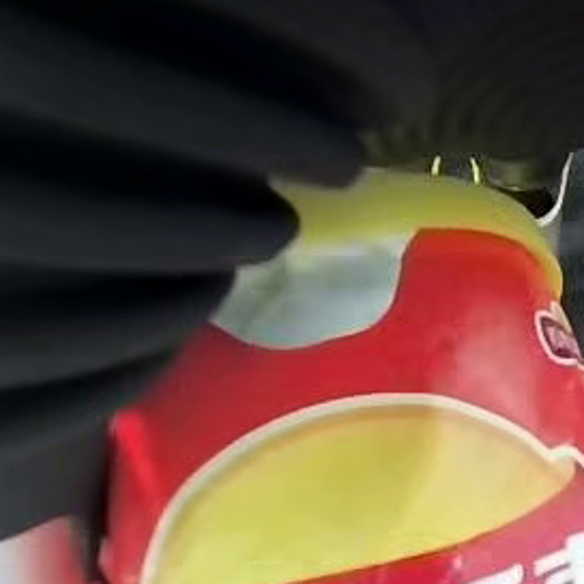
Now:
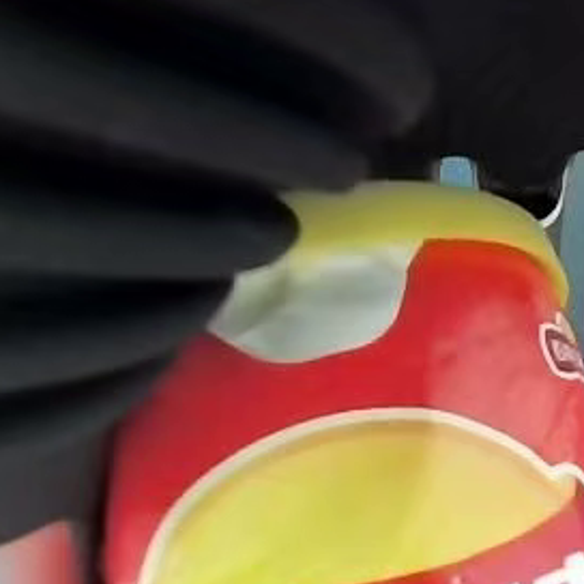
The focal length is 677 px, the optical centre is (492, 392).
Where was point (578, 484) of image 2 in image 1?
on the gripper
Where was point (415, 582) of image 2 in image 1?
moved
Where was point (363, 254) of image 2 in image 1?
moved
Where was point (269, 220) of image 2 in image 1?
on the gripper
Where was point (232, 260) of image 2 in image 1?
on the gripper
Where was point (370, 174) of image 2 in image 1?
on the gripper
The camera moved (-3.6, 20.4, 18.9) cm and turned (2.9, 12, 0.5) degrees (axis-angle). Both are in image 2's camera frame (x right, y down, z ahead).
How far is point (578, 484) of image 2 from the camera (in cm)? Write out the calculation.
Same point in image 1: it moves with the camera, so can't triangulate
Depth ~ 7.8 cm
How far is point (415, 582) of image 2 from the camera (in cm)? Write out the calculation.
Same point in image 1: it moved, so can't triangulate
Depth ~ 6.8 cm
